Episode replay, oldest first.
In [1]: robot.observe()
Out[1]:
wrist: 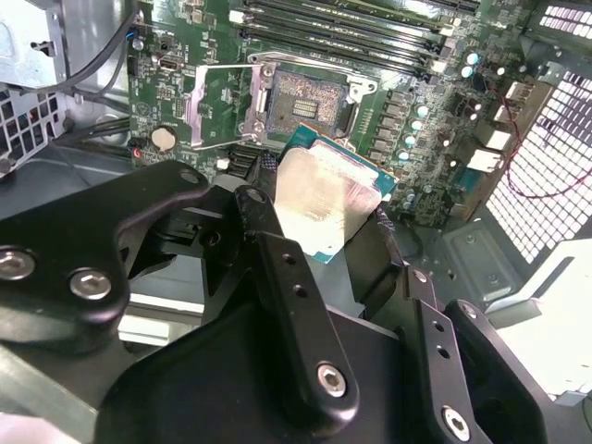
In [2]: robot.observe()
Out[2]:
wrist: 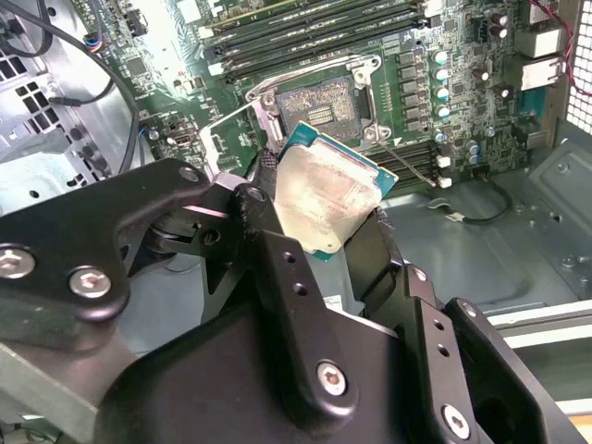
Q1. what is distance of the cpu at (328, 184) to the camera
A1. 14.0 centimetres

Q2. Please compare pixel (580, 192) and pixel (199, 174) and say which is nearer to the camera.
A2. pixel (199, 174)

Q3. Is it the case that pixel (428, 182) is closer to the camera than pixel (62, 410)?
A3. no

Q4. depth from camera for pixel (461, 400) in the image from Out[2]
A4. 7.2 centimetres

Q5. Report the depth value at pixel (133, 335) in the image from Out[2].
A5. 27.9 centimetres

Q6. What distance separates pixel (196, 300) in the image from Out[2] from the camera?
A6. 29.2 centimetres

